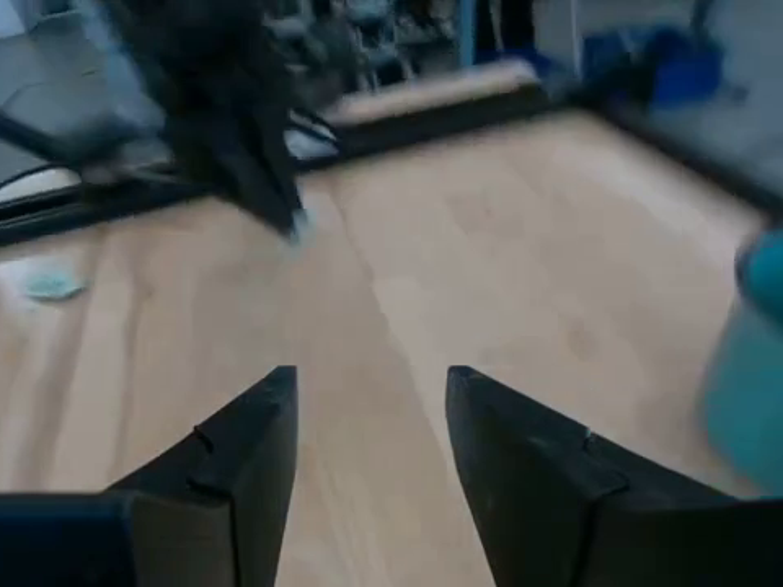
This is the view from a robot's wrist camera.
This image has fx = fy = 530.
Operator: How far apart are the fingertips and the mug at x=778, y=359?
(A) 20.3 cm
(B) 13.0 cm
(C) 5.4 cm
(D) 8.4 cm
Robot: A
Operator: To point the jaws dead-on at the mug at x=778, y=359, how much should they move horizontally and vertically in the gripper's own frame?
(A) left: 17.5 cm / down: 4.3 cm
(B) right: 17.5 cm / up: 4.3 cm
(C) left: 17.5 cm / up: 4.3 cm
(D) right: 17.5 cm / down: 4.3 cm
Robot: D
